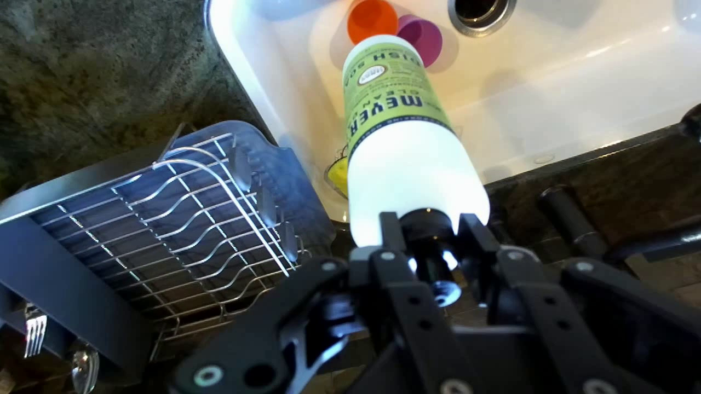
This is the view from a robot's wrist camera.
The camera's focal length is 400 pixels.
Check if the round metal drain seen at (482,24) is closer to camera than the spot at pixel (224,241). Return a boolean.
False
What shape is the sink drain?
Round
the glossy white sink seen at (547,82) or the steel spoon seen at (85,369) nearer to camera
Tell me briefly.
The steel spoon is closer to the camera.
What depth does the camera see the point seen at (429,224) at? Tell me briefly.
The depth is 6.3 in.
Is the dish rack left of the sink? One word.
Yes
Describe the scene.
A black gripper is at the bottom of the view, with a bottle with a green label in front of it, above a white sink. Orange and purple cups are in the sink near the drain. To the left, a dish rack with metal wires sits on a dark countertop, with a fork and a spoon at its side.
